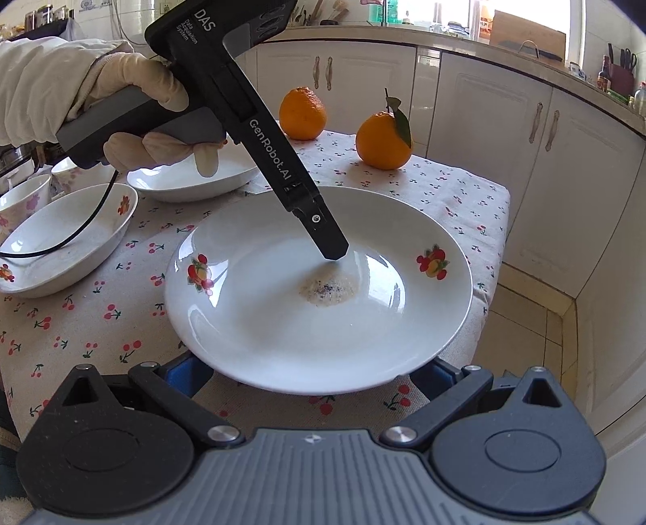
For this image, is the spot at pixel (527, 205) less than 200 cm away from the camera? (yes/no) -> Yes.
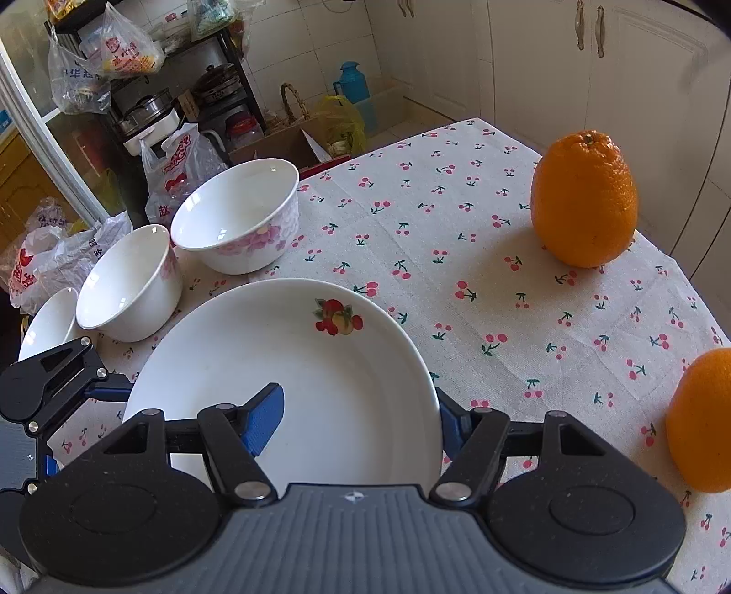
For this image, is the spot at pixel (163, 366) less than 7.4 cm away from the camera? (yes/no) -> No.
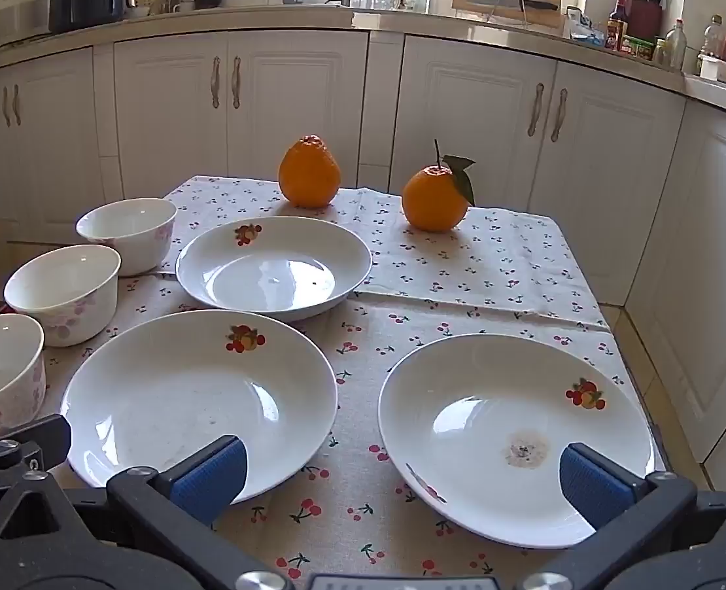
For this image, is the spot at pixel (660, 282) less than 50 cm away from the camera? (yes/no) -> No.
